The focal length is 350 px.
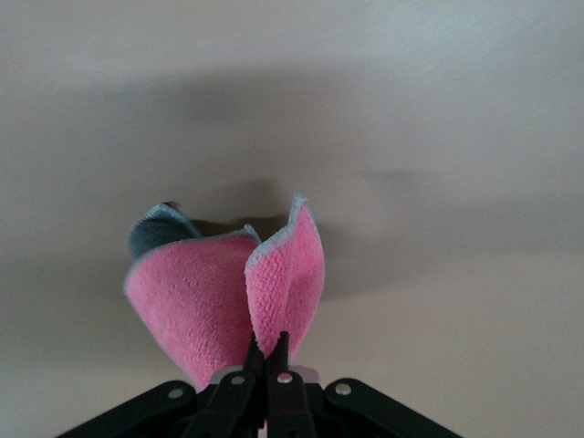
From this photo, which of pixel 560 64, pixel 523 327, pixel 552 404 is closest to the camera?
pixel 560 64

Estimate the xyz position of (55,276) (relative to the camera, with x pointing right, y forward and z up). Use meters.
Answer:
(-0.213, 0.312, -0.050)

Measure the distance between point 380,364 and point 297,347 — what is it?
0.578 ft

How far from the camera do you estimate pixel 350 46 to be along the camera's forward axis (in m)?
0.215

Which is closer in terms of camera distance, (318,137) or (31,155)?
(318,137)

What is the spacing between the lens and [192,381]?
33.5 cm

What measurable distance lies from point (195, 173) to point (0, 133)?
0.151 metres

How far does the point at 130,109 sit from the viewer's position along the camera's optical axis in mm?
245

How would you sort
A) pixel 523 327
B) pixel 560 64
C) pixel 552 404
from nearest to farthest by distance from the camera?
pixel 560 64 → pixel 523 327 → pixel 552 404

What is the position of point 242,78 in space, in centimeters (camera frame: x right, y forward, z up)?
(-3.4, 22.9, 9.2)

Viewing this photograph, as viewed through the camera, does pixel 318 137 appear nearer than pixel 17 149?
Yes

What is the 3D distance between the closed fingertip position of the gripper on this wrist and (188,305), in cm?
4.8

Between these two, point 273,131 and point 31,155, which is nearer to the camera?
point 273,131

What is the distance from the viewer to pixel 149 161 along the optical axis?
0.848ft

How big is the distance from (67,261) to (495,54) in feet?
1.171

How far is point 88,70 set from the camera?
23.7 centimetres

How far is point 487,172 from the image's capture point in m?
0.236

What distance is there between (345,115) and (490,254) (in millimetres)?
149

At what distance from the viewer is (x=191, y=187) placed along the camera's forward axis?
0.263 metres

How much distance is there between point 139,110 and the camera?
24.4 centimetres

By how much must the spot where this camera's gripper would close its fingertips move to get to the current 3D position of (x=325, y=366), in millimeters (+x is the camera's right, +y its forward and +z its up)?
(39, 156, -73)

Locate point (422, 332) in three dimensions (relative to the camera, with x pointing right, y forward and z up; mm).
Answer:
(107, 294, -94)

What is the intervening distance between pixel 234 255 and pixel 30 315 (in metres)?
0.260

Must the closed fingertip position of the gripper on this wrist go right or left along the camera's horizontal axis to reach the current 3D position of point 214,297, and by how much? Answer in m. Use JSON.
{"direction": "left", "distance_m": 0.029}

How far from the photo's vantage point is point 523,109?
0.718ft

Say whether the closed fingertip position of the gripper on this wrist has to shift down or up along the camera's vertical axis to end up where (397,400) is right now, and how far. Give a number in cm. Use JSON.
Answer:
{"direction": "down", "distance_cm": 10.8}
